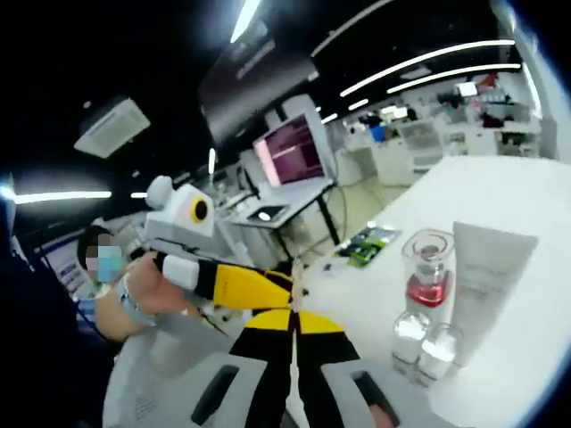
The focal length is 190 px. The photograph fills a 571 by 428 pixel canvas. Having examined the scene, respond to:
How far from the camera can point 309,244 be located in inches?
86.84

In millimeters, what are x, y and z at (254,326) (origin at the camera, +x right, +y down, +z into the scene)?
(-20, 49, 79)

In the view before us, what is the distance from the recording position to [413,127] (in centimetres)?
142.5

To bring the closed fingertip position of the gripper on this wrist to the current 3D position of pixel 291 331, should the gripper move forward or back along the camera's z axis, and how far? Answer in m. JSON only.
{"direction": "back", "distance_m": 0.050}

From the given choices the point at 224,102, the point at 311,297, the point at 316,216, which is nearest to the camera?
the point at 311,297

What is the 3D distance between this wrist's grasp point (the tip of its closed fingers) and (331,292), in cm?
24.3

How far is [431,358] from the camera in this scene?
81mm

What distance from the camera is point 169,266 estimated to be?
0.12 m

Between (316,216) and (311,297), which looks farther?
(316,216)

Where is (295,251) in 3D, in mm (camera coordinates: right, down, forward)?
(-17, 316, 2119)

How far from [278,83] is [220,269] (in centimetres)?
54.7

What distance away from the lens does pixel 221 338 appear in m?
0.27

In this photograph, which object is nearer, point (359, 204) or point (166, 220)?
point (166, 220)

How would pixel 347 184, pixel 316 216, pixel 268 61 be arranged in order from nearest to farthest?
pixel 268 61
pixel 316 216
pixel 347 184

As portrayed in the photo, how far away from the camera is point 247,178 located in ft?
4.50

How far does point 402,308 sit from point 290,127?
608 millimetres

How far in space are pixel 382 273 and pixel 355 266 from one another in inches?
2.74

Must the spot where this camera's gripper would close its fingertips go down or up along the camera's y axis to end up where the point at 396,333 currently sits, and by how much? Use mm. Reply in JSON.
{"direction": "down", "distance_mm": 29}

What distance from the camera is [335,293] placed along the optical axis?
34.1 cm

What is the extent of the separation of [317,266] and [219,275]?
35.6cm

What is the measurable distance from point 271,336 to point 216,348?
0.836ft

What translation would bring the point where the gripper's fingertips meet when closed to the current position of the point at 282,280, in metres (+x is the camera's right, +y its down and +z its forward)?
(-0.025, -0.003, 0.037)

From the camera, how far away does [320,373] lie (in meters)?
0.05

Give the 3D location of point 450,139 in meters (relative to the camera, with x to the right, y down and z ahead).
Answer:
(1.766, -0.966, 1.493)

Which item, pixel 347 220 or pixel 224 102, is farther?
pixel 347 220

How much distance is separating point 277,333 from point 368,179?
372.6 cm

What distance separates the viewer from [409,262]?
122 millimetres
